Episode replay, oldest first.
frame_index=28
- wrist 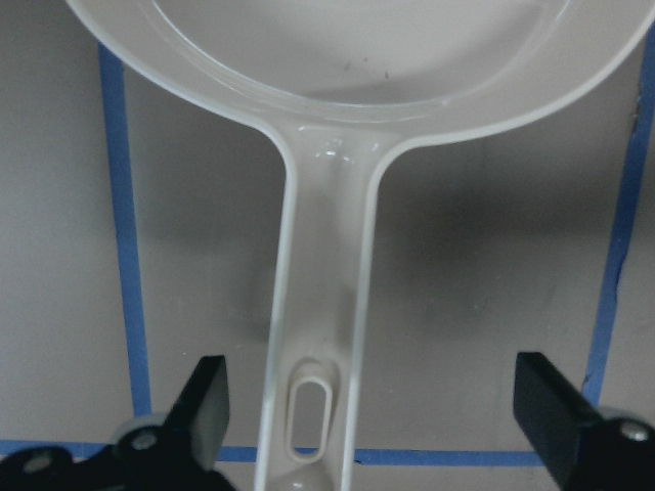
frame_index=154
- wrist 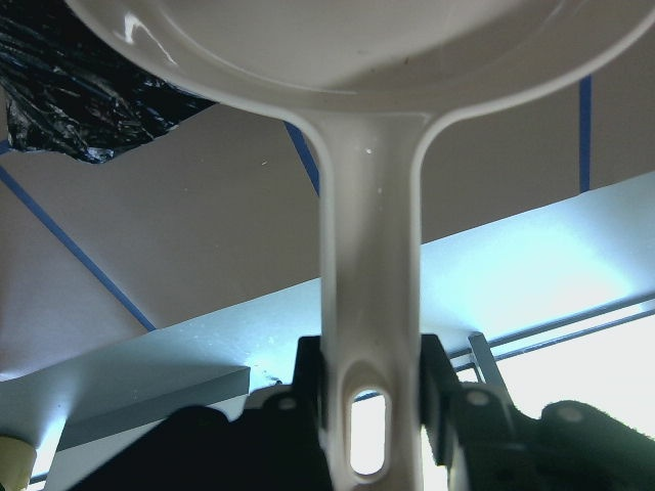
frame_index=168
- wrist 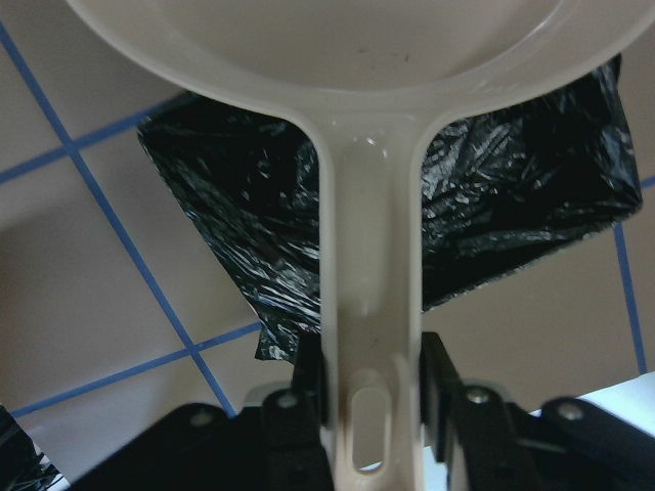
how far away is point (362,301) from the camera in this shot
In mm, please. 153 mm
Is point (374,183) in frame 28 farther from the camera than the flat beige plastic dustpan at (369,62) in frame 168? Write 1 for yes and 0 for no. 0
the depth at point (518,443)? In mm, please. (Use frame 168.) 86 mm
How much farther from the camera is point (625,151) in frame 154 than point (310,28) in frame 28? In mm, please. 237 mm
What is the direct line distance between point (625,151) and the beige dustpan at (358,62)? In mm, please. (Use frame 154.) 351 mm
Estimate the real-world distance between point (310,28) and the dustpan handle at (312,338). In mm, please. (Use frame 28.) 128 mm
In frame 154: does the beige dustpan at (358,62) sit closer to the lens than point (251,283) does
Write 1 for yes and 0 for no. 1
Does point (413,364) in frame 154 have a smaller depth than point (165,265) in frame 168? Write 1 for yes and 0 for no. 1
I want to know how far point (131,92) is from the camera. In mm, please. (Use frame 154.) 257 mm
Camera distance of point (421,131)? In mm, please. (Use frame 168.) 151 mm
